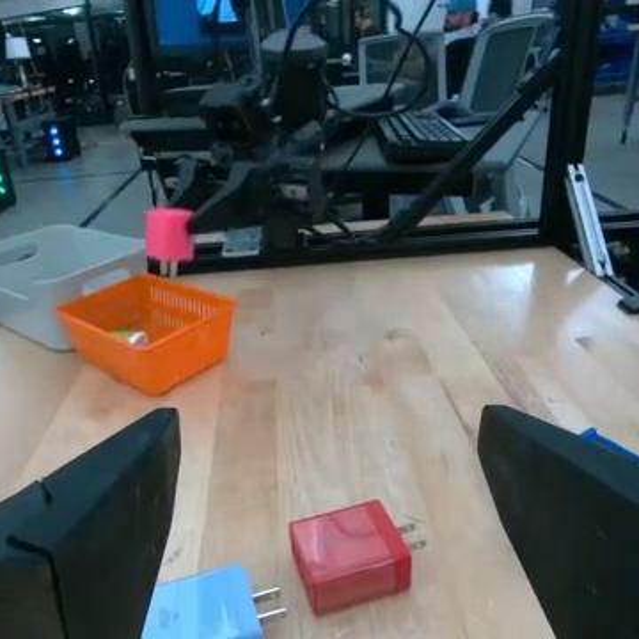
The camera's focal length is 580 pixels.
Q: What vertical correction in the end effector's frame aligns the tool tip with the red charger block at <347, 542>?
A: down 15.8 centimetres
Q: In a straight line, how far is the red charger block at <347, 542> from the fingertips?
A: 22.1 centimetres
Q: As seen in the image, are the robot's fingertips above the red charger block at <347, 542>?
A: yes
